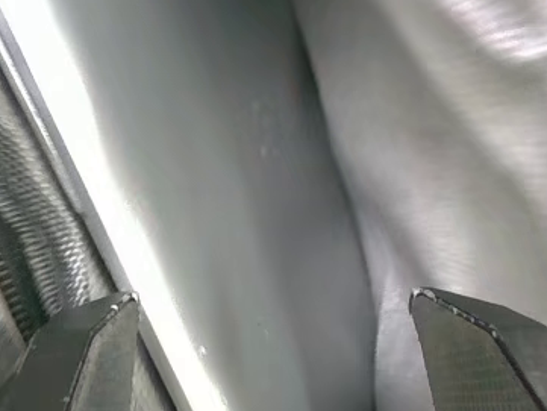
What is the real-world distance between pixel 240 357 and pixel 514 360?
0.068 metres

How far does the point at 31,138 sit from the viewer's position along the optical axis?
8.4 centimetres

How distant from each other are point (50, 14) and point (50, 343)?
0.047 metres

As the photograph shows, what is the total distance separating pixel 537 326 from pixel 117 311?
2.25 inches

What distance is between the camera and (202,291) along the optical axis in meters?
0.116

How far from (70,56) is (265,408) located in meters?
0.087

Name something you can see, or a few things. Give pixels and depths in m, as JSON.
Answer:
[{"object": "silver laptop", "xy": [205, 200], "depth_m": 0.121}]

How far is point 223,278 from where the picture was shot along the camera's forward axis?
4.89 inches

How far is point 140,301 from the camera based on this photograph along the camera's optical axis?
10.0 centimetres

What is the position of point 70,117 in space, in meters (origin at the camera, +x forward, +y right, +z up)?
(0.090, -0.031, 0.013)

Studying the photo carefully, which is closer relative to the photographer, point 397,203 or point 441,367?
point 441,367

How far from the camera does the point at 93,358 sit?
7.2 centimetres

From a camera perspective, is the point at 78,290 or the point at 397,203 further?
the point at 397,203

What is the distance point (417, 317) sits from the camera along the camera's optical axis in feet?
0.345

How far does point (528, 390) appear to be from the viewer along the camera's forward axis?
6.7 cm

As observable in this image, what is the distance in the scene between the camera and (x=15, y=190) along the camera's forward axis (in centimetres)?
8.4

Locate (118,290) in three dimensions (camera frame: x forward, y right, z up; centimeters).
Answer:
(9.7, -2.6, -1.4)

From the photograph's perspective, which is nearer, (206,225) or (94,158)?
(94,158)
